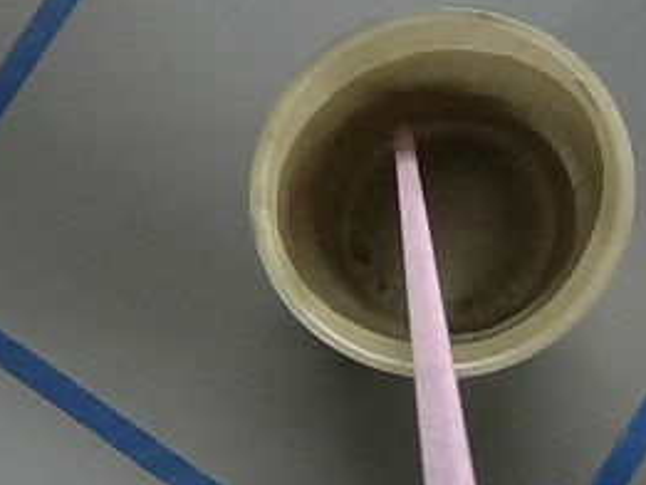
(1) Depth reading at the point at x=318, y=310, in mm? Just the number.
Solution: 251
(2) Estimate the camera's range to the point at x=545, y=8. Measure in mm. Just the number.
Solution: 372
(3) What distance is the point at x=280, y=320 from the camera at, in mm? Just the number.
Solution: 378
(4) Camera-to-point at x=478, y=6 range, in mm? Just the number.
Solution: 376
